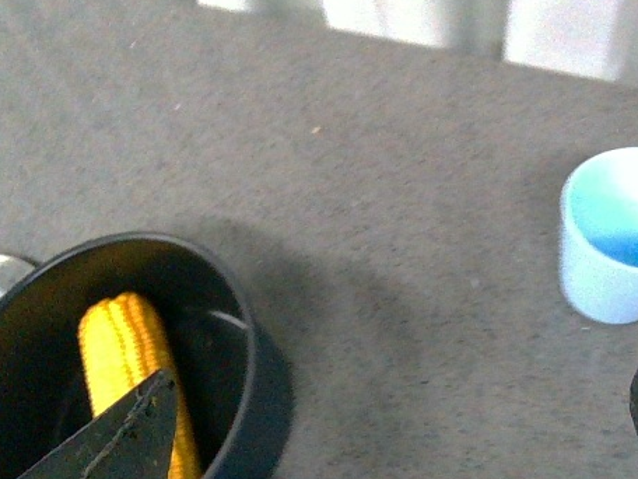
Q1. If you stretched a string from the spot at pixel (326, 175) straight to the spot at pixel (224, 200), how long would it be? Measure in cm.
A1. 8.3 centimeters

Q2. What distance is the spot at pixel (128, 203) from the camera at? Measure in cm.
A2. 47.1 centimeters.

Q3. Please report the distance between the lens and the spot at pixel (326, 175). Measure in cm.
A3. Maybe 44.0 centimeters.

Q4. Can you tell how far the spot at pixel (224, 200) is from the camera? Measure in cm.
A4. The camera is 44.8 centimeters from the spot at pixel (224, 200).

